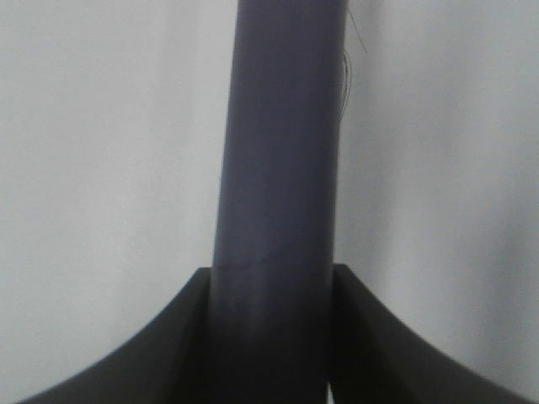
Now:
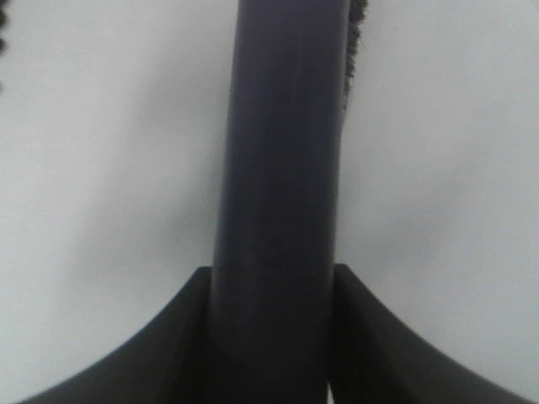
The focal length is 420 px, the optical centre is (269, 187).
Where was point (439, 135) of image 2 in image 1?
[73, 22]
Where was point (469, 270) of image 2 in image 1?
[152, 119]
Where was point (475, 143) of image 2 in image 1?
[108, 17]
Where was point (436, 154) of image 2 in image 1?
[77, 36]
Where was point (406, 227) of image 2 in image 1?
[77, 100]
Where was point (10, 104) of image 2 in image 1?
out of view
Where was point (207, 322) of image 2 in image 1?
on the gripper
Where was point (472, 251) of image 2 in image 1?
[146, 103]
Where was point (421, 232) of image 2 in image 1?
[92, 100]
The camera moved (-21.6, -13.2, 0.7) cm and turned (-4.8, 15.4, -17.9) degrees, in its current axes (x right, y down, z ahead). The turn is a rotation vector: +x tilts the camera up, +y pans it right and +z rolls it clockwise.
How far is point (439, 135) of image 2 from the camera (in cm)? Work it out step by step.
In image 1: (73, 22)
Lens distortion: small
With the camera's turn undone = (73, 22) rotated by (4.8, -15.4, 17.9) degrees = (-15, -138)
Shift in x = -15 - 439 = -454 px
Pixels from centre = -15 - 269 = -284 px
Depth = (focal length · move right - pixels from centre · move ahead) / shift = (420 · (-21.6) - (-284) · 0.7) / (-454) = (-9072 - (-198.8)) / (-454) = -8873.2 / (-454) = 19.5 cm
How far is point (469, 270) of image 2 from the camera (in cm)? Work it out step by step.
In image 1: (152, 119)
Lens distortion: small
With the camera's turn undone = (152, 119) rotated by (4.8, -15.4, 17.9) degrees = (53, 16)
Shift in x = 53 - 469 = -416 px
Pixels from centre = 53 - 269 = -216 px
Depth = (focal length · move right - pixels from centre · move ahead) / shift = (420 · (-21.6) - (-216) · 0.7) / (-416) = (-9072 - (-151.2)) / (-416) = -8920.8 / (-416) = 21.4 cm
